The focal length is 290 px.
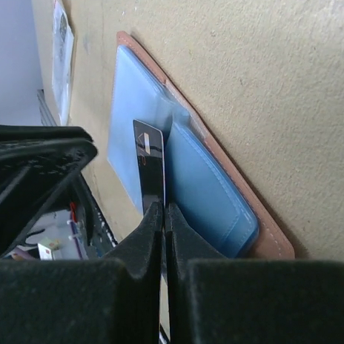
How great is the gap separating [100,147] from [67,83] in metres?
0.115

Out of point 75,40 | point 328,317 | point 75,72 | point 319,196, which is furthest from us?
point 75,72

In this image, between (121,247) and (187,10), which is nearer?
(121,247)

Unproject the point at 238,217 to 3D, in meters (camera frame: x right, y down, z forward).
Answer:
(0.025, 0.017, 0.110)

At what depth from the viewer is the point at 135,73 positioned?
161mm

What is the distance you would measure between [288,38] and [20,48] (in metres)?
0.609

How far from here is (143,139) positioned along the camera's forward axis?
0.163 m

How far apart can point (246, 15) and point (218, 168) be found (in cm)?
5.5

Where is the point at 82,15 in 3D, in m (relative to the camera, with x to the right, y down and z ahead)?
(-0.079, -0.139, 0.257)

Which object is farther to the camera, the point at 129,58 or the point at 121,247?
the point at 129,58

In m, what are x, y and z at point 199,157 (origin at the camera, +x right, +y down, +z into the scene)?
(0.012, -0.006, 0.124)

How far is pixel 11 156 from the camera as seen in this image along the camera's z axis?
0.458 ft

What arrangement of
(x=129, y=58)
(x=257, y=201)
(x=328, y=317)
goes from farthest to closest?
(x=129, y=58), (x=257, y=201), (x=328, y=317)

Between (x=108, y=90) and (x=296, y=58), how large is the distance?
17.9 cm

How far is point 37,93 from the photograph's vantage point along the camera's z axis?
620mm

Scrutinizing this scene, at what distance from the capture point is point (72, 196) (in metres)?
0.429

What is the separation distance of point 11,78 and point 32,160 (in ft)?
1.759

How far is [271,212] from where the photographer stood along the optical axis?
10.5 centimetres

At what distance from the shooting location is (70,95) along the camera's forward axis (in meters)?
0.366

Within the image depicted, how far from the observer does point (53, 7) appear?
0.352 meters

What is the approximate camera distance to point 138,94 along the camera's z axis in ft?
0.536

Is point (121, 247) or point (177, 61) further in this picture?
point (177, 61)
